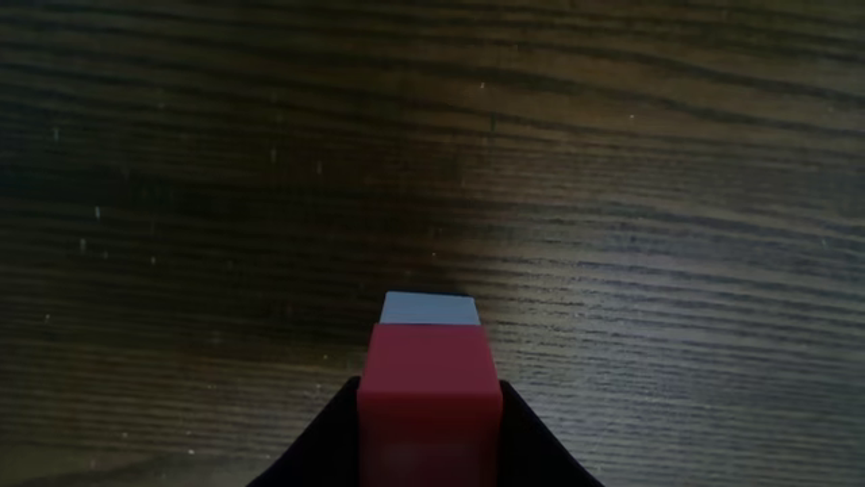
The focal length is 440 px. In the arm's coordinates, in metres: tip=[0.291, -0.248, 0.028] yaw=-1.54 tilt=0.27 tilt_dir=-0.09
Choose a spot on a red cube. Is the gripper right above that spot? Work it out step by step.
Red cube: at (431, 386)
Where the gripper would land: (424, 405)
Error right in the image: about 0.001 m
Error up in the image: about 0.012 m
Image right, in the arm's axes = (cos(yaw), sin(yaw)) = (cos(-1.54), sin(-1.54)) = (0.031, -1.000)
Image up, in the arm's axes = (-sin(yaw), cos(yaw)) = (1.000, 0.031)
Move = error right * image right + error up * image up = 0.001 * (0.031, -1.000) + 0.012 * (1.000, 0.031) = (0.012, -0.001) m
New position = tip + move = (0.291, -0.248) + (0.012, -0.001) = (0.303, -0.249) m
Distance to move = sqrt(0.012^2 + (-0.001)^2) = 0.012 m
Lined up (within 0.02 m)? 0.012 < 0.02, so yes
